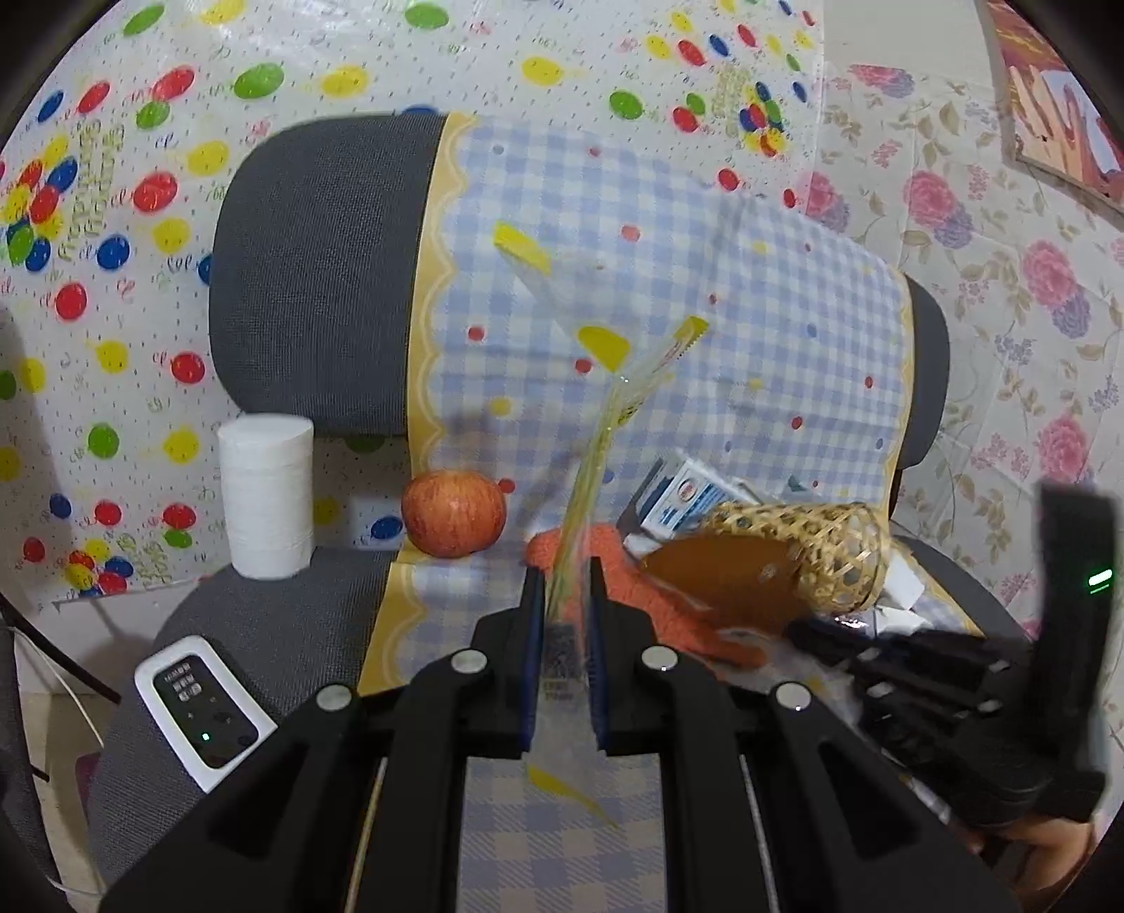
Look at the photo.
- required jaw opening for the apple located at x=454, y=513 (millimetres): 81
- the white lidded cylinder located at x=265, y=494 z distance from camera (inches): 9.4
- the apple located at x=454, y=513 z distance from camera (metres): 0.305
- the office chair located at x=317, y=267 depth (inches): 10.0
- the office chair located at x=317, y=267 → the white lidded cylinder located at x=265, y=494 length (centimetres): 16.7
